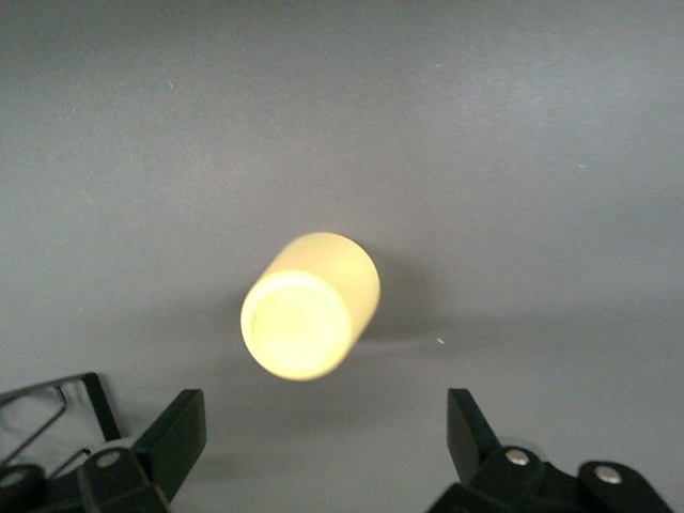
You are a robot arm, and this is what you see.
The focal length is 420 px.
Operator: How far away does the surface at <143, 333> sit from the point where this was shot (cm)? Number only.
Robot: 31
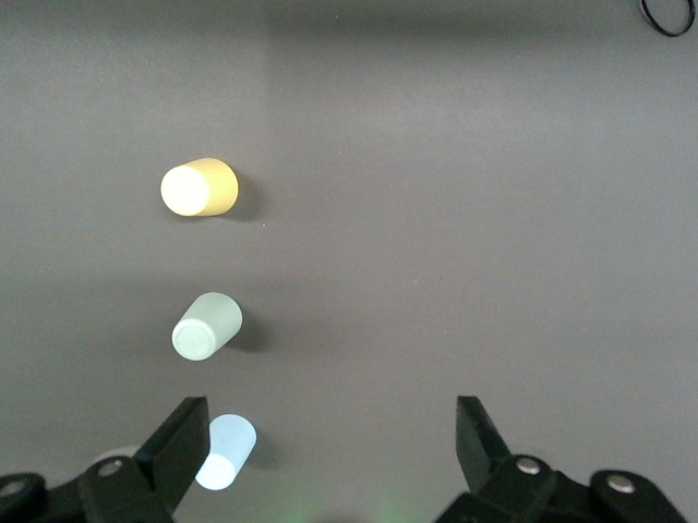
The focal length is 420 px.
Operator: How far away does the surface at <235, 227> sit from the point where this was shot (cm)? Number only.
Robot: 58
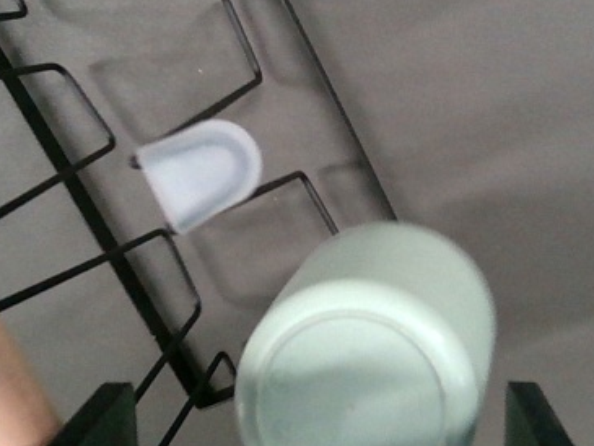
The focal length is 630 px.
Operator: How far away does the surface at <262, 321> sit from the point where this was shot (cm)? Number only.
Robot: 16
